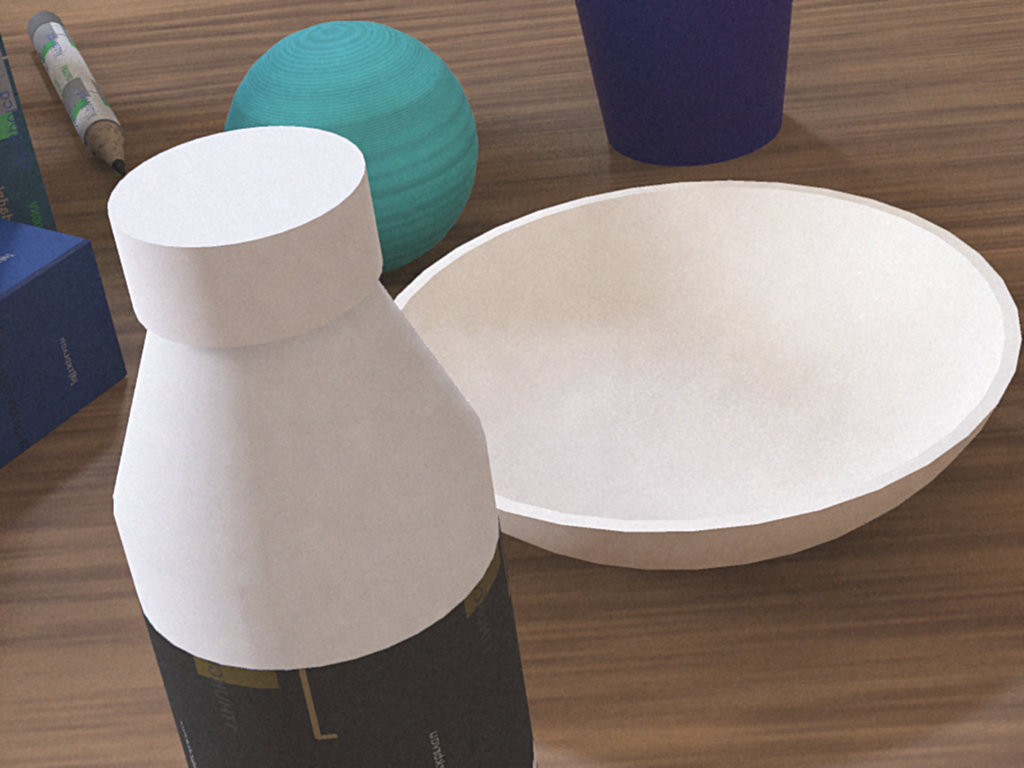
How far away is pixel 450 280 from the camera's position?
0.40 meters

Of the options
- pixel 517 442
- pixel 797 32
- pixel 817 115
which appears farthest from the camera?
pixel 797 32

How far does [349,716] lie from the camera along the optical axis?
0.746 ft

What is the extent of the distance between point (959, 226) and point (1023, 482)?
10.5cm

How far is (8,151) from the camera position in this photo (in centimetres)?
44.6

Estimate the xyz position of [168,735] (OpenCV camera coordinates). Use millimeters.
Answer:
(-62, 63, 332)

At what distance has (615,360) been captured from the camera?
409mm

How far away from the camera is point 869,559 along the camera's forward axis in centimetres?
34.9

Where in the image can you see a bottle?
(304,477)

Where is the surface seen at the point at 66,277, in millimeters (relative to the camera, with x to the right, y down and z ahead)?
(-100, -24, 415)

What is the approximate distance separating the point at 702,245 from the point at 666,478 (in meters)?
0.07

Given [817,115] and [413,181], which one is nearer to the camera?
[413,181]

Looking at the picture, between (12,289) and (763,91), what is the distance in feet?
0.67

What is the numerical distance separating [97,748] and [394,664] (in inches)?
4.94

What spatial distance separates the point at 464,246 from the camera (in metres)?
0.41

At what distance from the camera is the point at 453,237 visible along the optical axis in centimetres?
47.7

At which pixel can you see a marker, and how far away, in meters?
(78, 89), 0.560 meters

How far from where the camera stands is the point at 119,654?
353 mm

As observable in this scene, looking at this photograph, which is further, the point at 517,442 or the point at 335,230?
the point at 517,442
